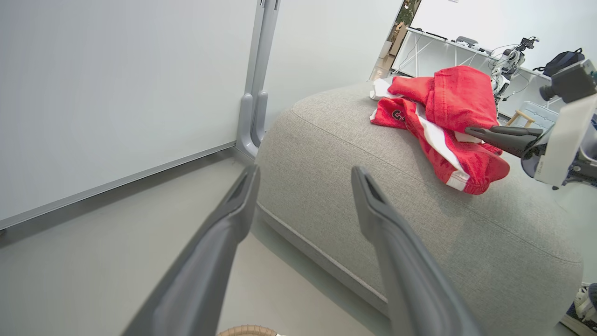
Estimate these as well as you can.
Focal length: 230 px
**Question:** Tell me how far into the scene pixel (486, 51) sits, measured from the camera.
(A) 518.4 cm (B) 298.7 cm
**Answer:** B

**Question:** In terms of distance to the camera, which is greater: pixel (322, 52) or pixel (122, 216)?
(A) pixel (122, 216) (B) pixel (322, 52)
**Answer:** B

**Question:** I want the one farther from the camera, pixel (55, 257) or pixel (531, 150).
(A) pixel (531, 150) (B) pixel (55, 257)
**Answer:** B

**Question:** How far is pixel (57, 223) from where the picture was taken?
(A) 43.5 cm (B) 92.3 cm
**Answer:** A

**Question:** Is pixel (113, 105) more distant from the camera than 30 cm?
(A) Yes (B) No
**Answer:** A

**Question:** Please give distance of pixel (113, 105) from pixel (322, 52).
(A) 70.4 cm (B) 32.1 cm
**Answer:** A

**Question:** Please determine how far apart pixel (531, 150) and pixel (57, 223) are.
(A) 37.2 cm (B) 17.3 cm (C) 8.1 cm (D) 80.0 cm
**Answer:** D

